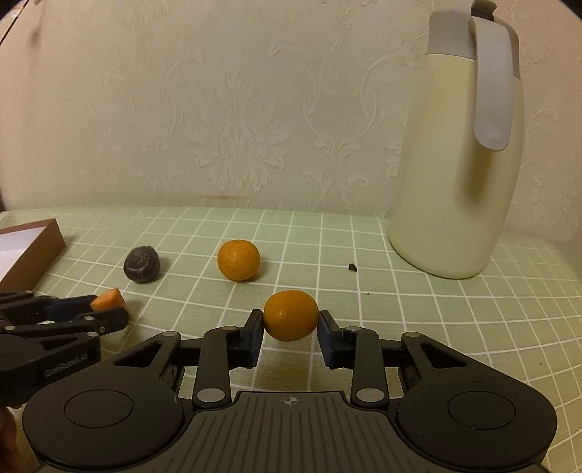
Tell me the distance from the viewpoint to the spot at (192, 381). Use cm. -> 15.9 centimeters
Less than 17 centimeters from the camera: is that where the spot at (159, 311) is? Reply YES or NO. -> NO
How far does the camera sit from the spot at (197, 103) (cm)? -> 31.9 centimeters
In this image, is the spot at (78, 271) over 20 centimeters away from the camera? Reply YES or NO. -> YES
